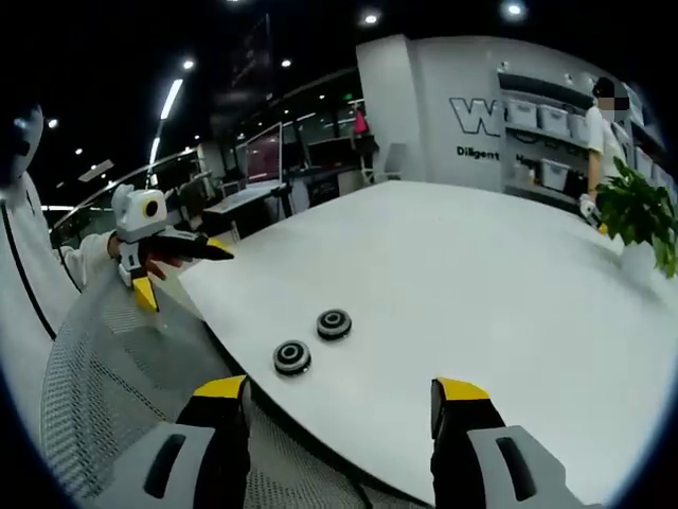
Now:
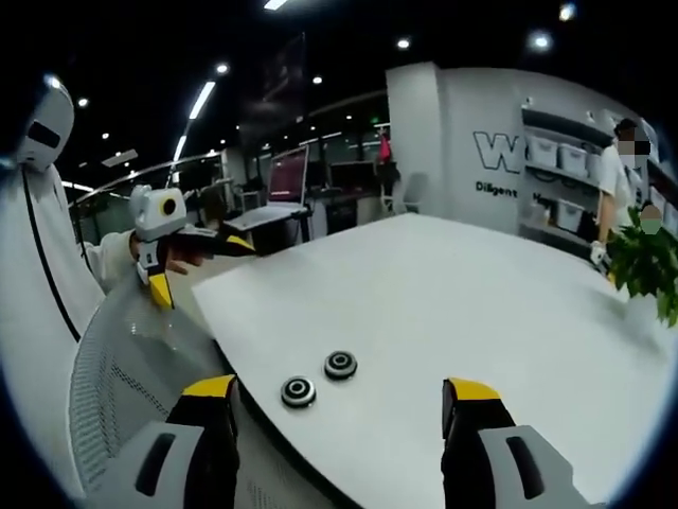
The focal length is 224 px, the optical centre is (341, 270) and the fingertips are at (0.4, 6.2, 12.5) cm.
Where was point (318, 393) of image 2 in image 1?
[312, 356]
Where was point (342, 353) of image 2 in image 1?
[334, 311]
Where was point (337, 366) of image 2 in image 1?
[330, 325]
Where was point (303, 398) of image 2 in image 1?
[297, 362]
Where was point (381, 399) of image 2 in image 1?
[381, 355]
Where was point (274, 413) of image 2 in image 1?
[268, 382]
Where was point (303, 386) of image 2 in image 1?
[296, 350]
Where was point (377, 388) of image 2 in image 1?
[375, 344]
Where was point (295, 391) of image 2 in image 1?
[287, 357]
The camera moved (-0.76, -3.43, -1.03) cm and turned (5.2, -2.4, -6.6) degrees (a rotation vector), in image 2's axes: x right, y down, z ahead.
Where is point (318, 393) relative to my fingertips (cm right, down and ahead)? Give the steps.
In image 1: (312, 356)
Lens distortion: too large to triangulate
Estimated depth: about 25.0 cm
Right of the camera: about -2.9 cm
Down from the camera: about 15.4 cm
From the fingertips = (right, down, depth) - fingertips = (-2.9, 15.4, 25.0) - (0.4, 6.2, 12.5) = (-3.3, 9.2, 12.5) cm
If I closed now, would that point be between the fingertips? no
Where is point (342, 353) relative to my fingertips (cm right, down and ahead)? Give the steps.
In image 1: (334, 311)
Lens distortion: too large to triangulate
Estimated depth: about 28.8 cm
Right of the camera: about 0.1 cm
Down from the camera: about 11.2 cm
From the fingertips = (right, down, depth) - fingertips = (0.1, 11.2, 28.8) - (0.4, 6.2, 12.5) = (-0.3, 5.0, 16.3) cm
If I closed now, would that point be between the fingertips? no
